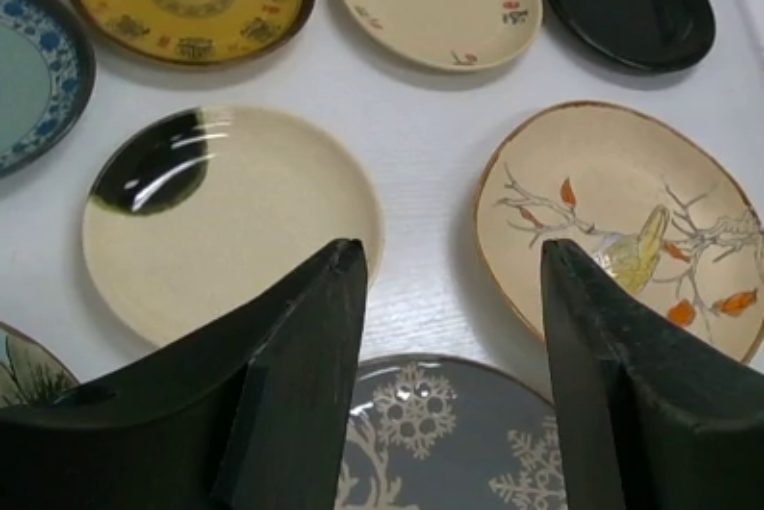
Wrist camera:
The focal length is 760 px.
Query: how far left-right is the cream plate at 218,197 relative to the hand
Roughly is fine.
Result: 13 cm to the left
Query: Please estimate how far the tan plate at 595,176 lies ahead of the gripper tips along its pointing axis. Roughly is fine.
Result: about 22 cm
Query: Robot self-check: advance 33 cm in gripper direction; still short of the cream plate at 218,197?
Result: nope
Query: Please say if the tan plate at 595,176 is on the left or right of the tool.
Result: right
